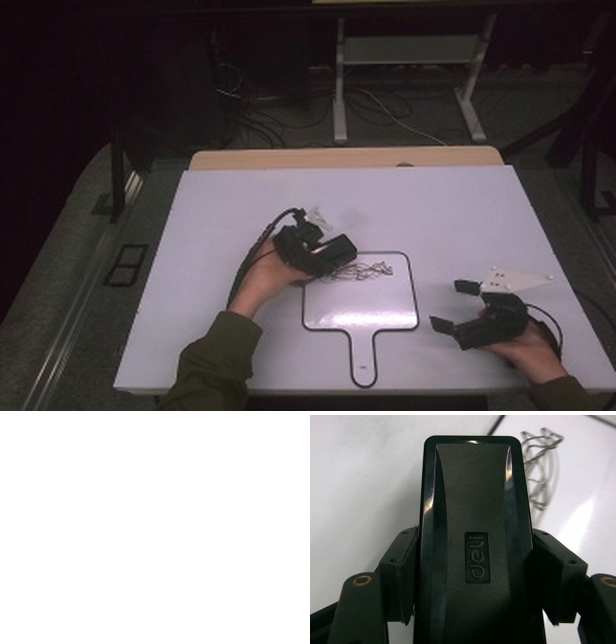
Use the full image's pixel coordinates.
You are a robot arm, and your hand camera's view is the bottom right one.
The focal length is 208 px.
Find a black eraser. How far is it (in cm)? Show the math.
Location: (474, 540)
Endpoints: (420, 539), (531, 539)
Size in pixels = 531 − 420 = 111 px
Actual size ≈ 4.2 cm
Distance = focal length × actual size ÷ size in pixels = 208 × 4.2 ÷ 111 = 7.9 cm
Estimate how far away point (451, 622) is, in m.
0.067
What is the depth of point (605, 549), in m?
0.139
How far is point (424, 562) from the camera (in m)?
0.074
